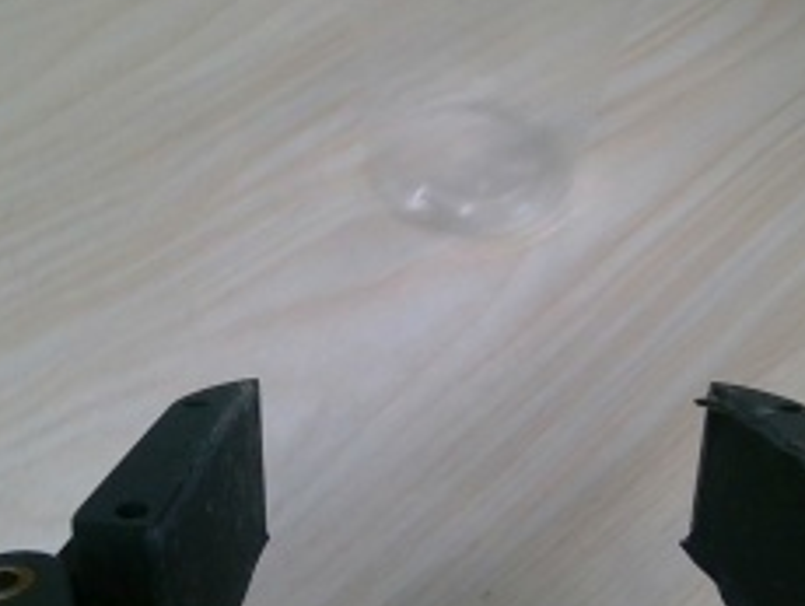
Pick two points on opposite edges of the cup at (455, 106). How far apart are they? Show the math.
Real span ≈ 5.3 cm
Edges: (362, 106), (596, 106)
Apparent span = 596 - 362 = 234 px
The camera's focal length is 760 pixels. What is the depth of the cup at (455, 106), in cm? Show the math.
Distance from the camera = focal length * real span / apparent span = 760 * 5.3 / 234 = 17.2 cm
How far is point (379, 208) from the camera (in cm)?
17.6
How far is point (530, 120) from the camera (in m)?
0.175
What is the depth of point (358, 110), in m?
0.192
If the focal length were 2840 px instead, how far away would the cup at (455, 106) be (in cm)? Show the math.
Distance from the camera = focal length * real span / apparent span = 2840 * 5.3 / 234 = 64.3 cm
